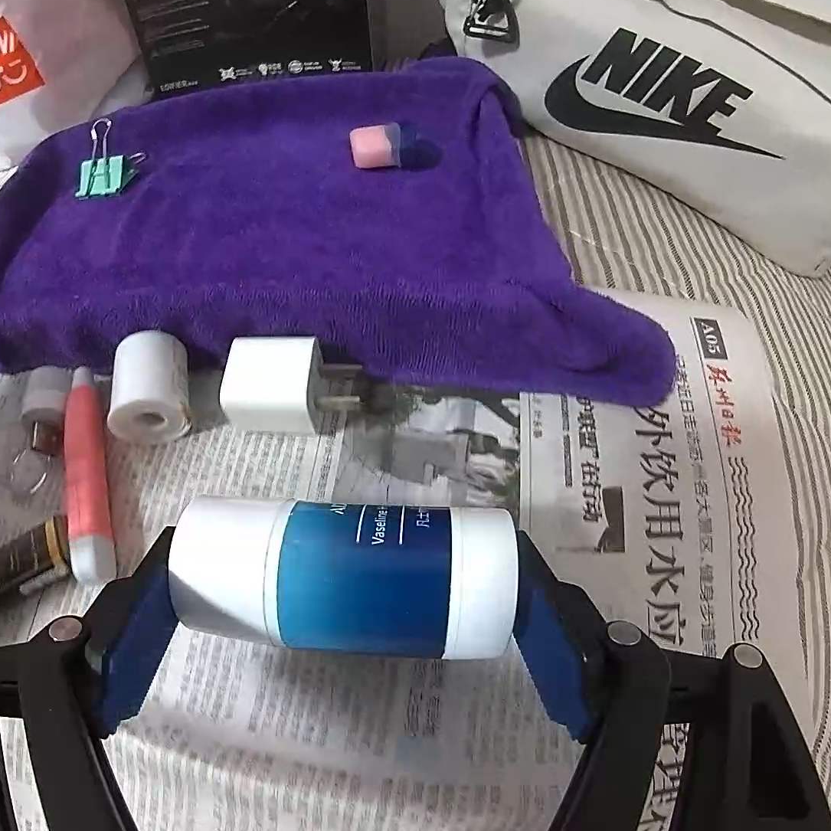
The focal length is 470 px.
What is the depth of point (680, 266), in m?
0.19
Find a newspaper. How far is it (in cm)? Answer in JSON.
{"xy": [274, 767], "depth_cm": 10.3}
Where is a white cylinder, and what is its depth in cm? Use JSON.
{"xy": [151, 410], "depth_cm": 15.0}
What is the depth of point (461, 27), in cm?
22.4
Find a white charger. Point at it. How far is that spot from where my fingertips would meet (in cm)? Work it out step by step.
Where the fingertips would meet: at (350, 541), depth ≈ 12.9 cm
White charger: at (274, 383), depth ≈ 14.4 cm
Ahead = object depth − fingertip depth = 14.4 − 12.9 = 1.5 cm
Right of the fingertips ≈ -2.3 cm
Down from the fingertips ≈ -4.5 cm
Total distance = √(ahead² + right² + down²) = √(1.5² + (-2.3)² + (-4.5)²) = 5.3 cm
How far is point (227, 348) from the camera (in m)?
0.16
